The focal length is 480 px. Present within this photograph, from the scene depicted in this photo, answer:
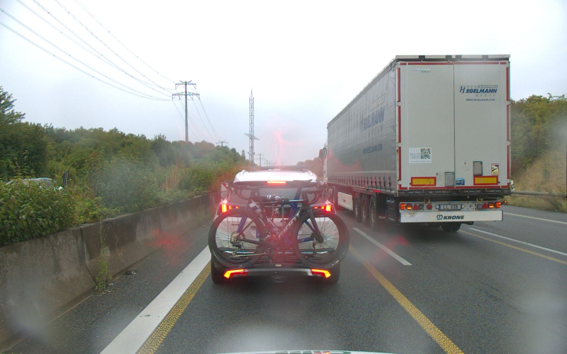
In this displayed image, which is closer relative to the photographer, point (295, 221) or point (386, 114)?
point (295, 221)

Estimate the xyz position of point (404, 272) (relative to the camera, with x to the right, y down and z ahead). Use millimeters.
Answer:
(1842, 1494, 7584)

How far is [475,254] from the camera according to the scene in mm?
9576

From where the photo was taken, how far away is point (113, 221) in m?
7.33

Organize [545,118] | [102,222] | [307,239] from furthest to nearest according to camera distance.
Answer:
[545,118]
[102,222]
[307,239]

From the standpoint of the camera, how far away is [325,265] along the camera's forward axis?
18.8ft

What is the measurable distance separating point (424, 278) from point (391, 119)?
482cm

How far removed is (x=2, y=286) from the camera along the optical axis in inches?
170

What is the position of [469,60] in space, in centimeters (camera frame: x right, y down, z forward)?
(390, -234, 1027)

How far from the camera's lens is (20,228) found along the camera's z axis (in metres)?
4.58

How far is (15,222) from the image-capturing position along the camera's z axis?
14.8ft

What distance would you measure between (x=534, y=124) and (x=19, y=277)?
40.9 meters

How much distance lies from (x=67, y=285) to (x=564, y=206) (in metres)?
21.5

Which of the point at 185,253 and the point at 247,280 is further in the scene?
the point at 185,253

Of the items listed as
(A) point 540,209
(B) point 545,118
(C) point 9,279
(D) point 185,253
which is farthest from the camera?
(B) point 545,118

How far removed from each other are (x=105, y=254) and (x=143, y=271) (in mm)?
1168

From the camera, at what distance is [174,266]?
800 centimetres

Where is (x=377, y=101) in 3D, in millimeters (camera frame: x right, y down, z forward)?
(2370, -1836, 12640)

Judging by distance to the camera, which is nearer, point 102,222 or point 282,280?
point 282,280

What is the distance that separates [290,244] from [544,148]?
38122 mm

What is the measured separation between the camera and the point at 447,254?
9.50 meters

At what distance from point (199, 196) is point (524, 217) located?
39.6 ft

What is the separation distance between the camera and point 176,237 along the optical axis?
35.0 ft
